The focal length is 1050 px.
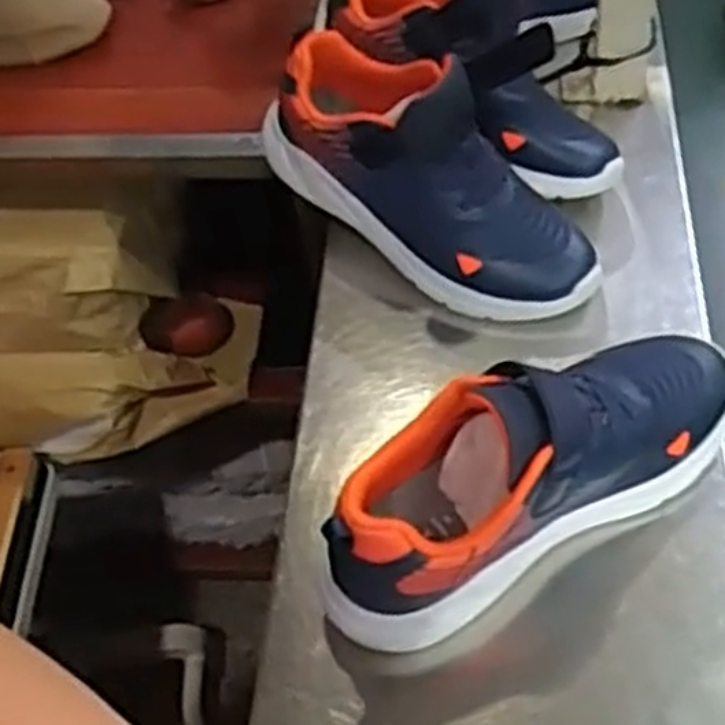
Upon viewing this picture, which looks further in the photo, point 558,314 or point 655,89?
point 655,89

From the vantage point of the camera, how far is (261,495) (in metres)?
1.295

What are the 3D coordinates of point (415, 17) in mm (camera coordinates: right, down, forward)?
(38, -245, 730)

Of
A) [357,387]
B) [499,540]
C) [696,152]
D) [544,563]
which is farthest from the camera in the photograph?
[696,152]

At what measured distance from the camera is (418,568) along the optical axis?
20.49 inches

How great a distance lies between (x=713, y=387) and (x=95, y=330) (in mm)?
565

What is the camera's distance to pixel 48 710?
34.2 centimetres

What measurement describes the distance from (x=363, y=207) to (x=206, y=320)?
1.268 ft

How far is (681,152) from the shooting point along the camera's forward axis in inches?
32.09

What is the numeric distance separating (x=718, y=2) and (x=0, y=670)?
878mm

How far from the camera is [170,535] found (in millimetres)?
1361

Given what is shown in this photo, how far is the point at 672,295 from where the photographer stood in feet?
2.305

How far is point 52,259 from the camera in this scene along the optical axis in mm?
915

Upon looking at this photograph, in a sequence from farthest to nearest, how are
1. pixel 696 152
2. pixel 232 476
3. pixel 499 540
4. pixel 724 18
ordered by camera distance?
pixel 232 476, pixel 724 18, pixel 696 152, pixel 499 540

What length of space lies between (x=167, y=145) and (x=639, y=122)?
0.374 metres

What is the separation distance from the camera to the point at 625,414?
0.561 metres

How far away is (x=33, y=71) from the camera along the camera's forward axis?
36.94 inches

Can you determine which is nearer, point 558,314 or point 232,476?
point 558,314

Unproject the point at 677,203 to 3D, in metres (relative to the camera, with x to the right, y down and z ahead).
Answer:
(0.232, -0.117, 0.748)

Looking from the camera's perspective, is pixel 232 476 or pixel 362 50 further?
pixel 232 476

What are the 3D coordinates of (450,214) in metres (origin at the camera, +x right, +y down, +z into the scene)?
(0.058, -0.098, 0.689)

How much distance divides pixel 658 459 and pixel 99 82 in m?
0.590

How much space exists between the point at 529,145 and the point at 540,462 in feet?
0.973
